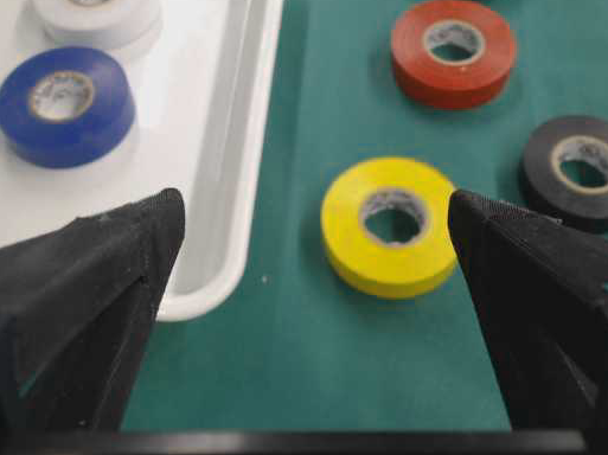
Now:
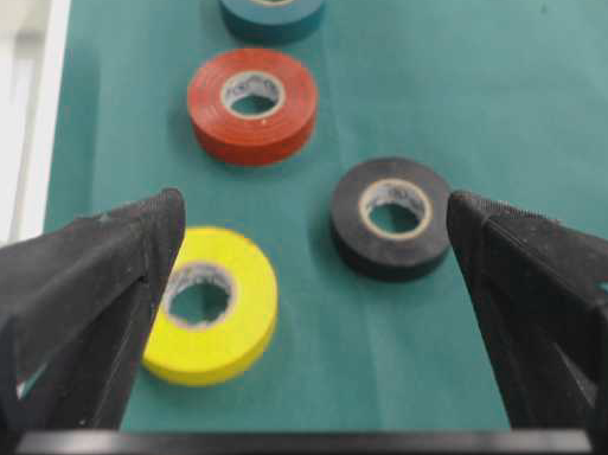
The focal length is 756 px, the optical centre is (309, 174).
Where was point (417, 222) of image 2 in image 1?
[606, 180]
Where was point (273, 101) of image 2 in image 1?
[472, 50]
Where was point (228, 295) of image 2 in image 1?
[419, 222]
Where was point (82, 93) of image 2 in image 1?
[292, 26]
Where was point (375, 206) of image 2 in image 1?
[564, 161]
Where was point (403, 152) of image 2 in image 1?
[596, 113]
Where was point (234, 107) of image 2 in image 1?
[434, 52]
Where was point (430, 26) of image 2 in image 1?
out of view
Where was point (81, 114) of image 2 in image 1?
[290, 45]
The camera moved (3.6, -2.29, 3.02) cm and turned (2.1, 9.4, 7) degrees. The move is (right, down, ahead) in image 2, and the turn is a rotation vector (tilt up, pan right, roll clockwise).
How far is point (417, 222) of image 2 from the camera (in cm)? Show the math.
Same point in image 1: (606, 180)
Lens distortion: small
With the camera's turn undone = (606, 180) rotated by (-2.1, -9.4, -7) degrees = (471, 180)
Parallax in x = 471 - 417 = 54 px
Pixels from centre = 471 - 309 = 162 px
Depth = (focal length * move right - pixels from centre * move ahead) / parallax = (756 * 3.6 - 162 * 3.02) / 54 = (2721.6 - 489.24) / 54 = 2232.36 / 54 = 41.3 cm
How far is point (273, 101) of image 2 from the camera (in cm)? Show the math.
Same point in image 1: (472, 50)
Lens distortion: small
With the camera's turn undone = (472, 50) rotated by (-2.1, -9.4, -7) degrees = (331, 69)
Parallax in x = 331 - 273 = 58 px
Pixels from centre = 331 - 309 = 22 px
Depth = (focal length * move right - pixels from centre * move ahead) / parallax = (756 * 3.6 - 22 * 3.02) / 58 = (2721.6 - 66.44) / 58 = 2655.16 / 58 = 45.8 cm
